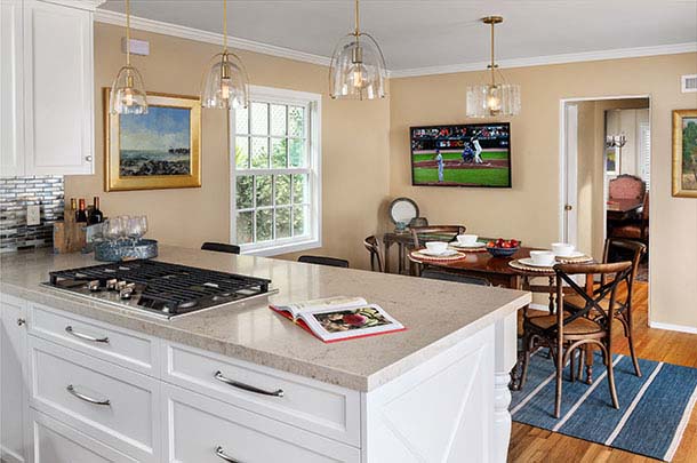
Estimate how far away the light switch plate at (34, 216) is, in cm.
355.6
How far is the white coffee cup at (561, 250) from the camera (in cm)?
421.1
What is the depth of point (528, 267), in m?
3.861
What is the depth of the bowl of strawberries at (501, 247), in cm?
442.8
